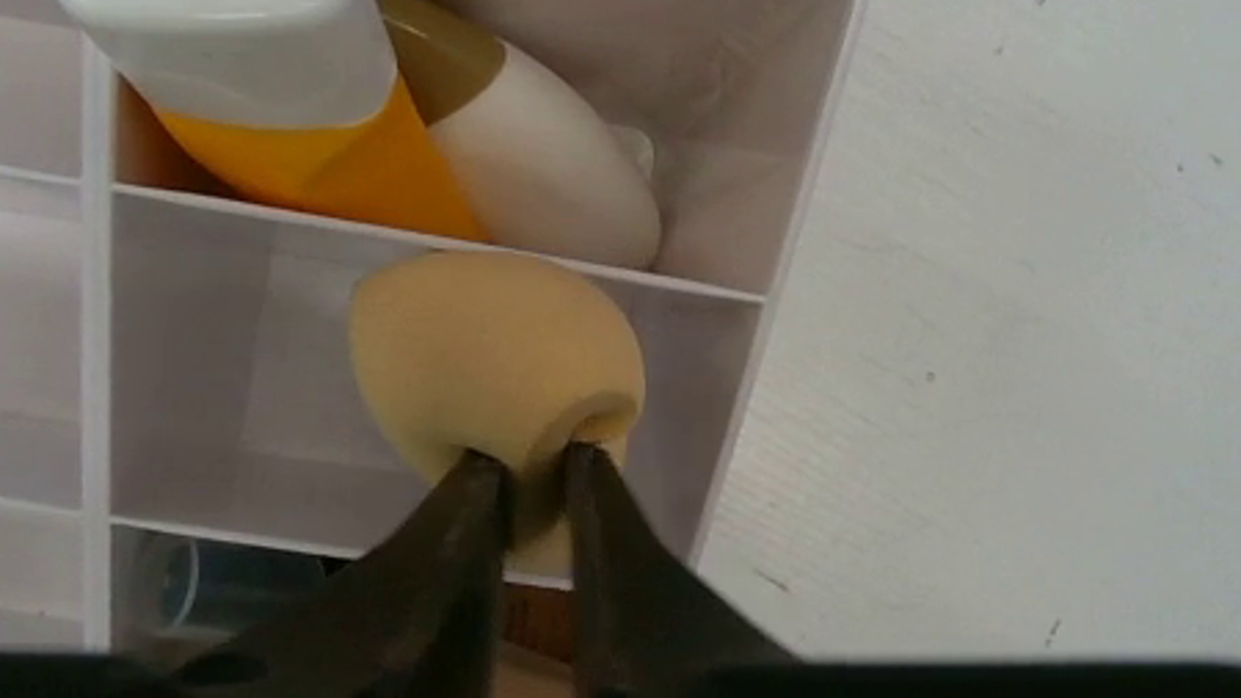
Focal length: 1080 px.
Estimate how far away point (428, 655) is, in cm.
8.3
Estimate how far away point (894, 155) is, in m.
0.27
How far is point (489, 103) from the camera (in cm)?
18.5
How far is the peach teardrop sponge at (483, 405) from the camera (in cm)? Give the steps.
Real size ≈ 3.5 cm
Edges: (420, 470), (599, 290)
Size in the image = √((599 − 420)² + (470 − 290)²) = 254 px
Distance = focal length × real size / size in the image = 1080 × 3.5 / 254 = 14.9 cm
